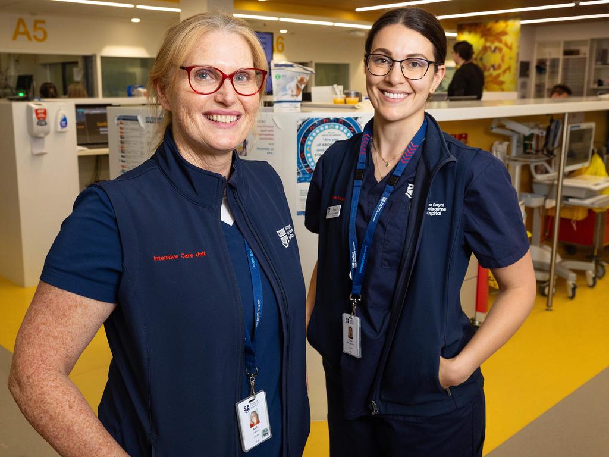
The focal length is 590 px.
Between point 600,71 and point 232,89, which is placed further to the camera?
point 600,71

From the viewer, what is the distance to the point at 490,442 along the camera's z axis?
283 cm

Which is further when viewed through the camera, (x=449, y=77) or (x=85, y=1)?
(x=449, y=77)

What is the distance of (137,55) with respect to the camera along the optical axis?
11094 millimetres

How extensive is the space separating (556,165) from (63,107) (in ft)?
13.9

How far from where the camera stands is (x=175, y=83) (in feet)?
3.91

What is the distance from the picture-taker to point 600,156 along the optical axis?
19.2 feet

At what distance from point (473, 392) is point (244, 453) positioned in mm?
696

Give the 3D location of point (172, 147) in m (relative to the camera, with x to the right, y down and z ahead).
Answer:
(-0.27, -0.16, 1.18)

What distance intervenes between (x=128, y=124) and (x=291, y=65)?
1251 mm

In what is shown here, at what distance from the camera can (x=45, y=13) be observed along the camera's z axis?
973cm

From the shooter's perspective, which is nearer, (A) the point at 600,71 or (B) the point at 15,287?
(B) the point at 15,287

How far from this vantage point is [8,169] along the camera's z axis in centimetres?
500

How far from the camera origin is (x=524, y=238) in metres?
1.55

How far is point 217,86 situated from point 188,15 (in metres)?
5.99

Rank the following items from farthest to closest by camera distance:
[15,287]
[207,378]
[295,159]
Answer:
[15,287], [295,159], [207,378]

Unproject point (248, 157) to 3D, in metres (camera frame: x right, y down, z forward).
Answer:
(-0.27, -0.34, 2.85)

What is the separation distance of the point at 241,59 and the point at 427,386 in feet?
3.02

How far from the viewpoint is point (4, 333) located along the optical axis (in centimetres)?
402

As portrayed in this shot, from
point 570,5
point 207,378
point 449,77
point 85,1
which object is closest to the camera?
point 207,378

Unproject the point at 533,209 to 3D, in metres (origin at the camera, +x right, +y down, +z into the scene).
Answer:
(2.06, -0.17, 5.28)

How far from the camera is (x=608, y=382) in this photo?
344 centimetres

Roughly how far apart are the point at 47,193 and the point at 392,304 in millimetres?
4407
